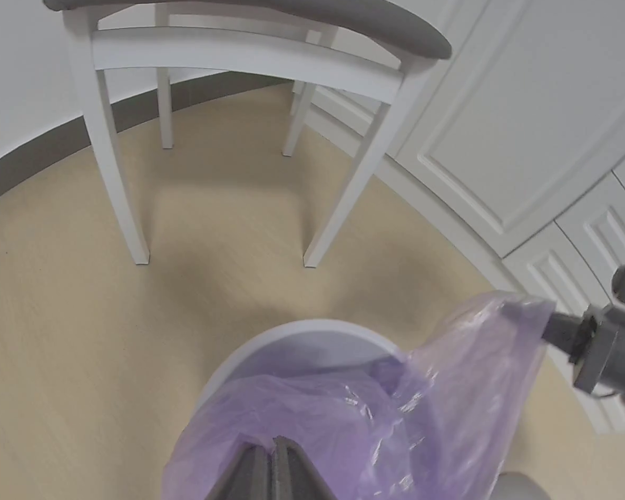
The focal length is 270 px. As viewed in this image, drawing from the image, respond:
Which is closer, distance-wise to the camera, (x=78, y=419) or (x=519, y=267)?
(x=78, y=419)

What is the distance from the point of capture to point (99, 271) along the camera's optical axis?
41.7cm

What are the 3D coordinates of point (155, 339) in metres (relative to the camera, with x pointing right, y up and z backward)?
(-0.258, -0.142, -0.385)

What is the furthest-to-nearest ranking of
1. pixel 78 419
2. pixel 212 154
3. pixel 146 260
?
pixel 212 154 → pixel 146 260 → pixel 78 419

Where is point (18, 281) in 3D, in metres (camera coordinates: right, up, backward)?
(-0.564, -0.033, -0.344)

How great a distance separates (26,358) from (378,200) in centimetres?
88.6

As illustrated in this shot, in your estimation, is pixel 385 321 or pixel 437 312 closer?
pixel 385 321

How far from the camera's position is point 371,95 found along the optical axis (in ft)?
0.95

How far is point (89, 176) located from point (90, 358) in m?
0.46

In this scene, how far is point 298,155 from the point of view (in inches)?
31.26

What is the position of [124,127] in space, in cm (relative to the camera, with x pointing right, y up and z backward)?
(-52.0, 37.7, -65.7)

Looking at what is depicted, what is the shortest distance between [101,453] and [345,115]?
0.96 metres

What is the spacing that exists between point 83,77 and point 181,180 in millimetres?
423

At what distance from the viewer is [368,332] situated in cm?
24.4

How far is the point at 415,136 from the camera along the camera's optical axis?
69.9 centimetres

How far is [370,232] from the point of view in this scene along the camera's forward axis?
693 millimetres

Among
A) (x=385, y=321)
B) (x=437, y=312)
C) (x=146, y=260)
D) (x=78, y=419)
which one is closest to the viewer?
(x=78, y=419)

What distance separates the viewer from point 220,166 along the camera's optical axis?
67.2 centimetres

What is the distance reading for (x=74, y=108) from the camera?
1.649 feet

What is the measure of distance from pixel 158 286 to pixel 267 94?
2.865ft

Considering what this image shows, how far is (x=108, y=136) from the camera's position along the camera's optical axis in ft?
0.83

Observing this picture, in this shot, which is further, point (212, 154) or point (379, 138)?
point (212, 154)

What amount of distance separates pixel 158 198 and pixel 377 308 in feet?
1.76
